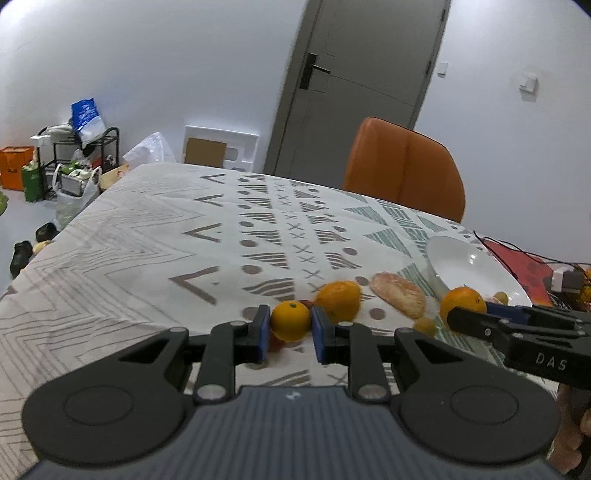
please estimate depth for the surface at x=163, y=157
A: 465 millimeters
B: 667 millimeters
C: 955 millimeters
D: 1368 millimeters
D
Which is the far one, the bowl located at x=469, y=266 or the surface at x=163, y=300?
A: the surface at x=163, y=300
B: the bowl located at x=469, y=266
B
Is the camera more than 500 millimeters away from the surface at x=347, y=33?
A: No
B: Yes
B
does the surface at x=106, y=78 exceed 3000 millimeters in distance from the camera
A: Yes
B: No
B
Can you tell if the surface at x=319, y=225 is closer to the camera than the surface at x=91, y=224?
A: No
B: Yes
A
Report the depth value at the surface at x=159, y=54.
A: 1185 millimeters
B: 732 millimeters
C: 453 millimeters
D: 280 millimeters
A
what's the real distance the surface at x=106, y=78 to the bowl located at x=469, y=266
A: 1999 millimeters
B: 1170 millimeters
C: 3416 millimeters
A
